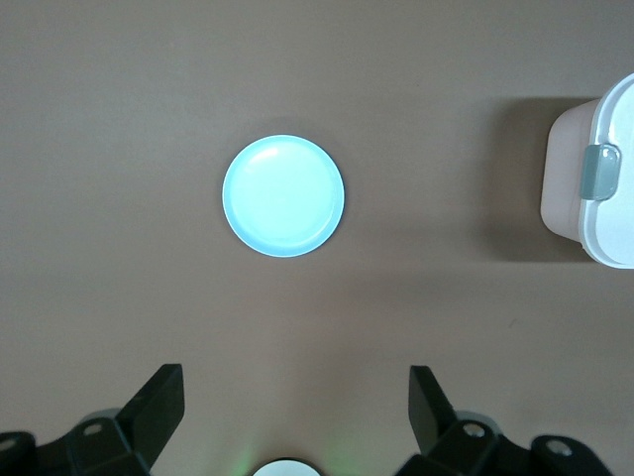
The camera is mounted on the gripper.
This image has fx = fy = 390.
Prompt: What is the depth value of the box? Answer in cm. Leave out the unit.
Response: 45.5

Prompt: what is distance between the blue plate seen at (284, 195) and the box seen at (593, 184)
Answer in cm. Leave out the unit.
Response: 40.9

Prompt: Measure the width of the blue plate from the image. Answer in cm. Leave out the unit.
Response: 18.7

